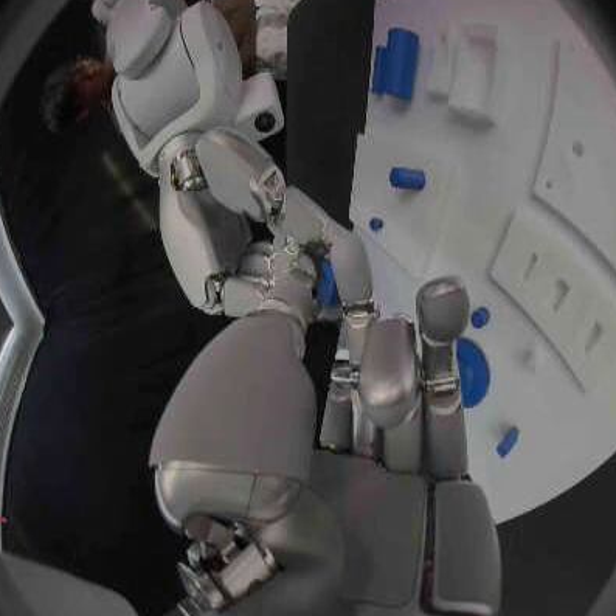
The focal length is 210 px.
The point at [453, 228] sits 6.6 inches from the camera.
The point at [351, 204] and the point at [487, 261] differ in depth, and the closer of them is the point at [487, 261].
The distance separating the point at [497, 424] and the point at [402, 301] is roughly 6.3 inches.
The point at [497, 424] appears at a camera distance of 5.6 inches.
